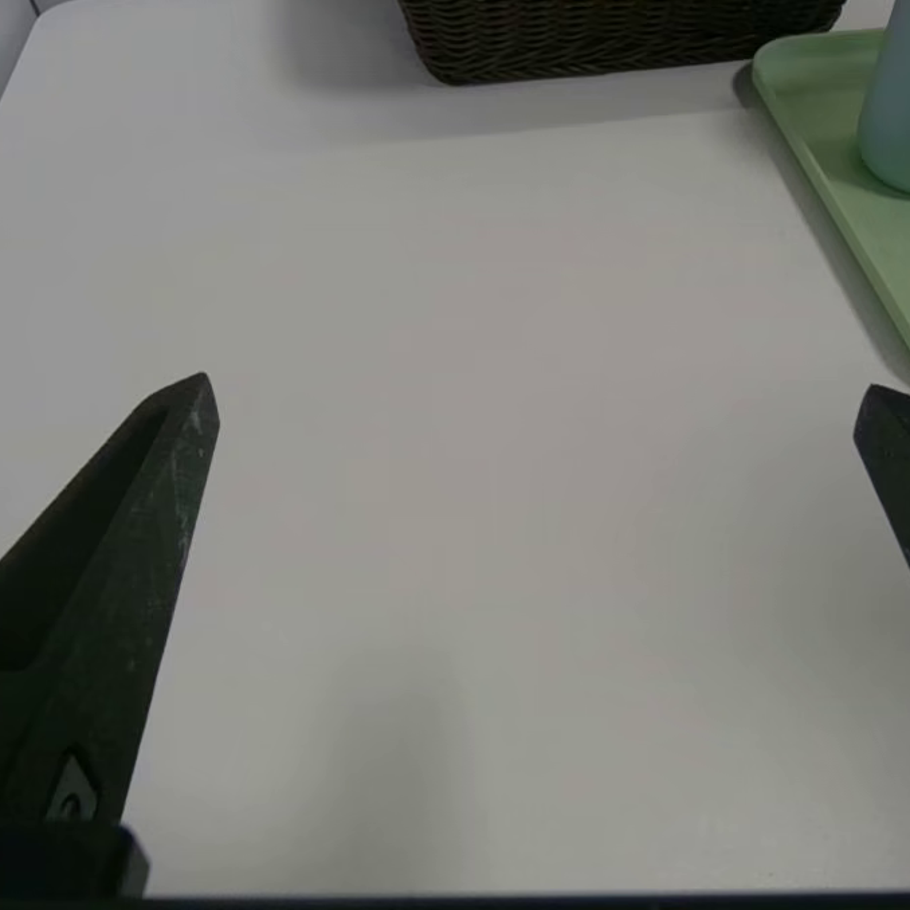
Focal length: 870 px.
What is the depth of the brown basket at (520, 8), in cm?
48.1
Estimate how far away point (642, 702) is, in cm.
26.5
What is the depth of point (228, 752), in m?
0.26
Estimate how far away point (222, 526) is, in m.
0.31
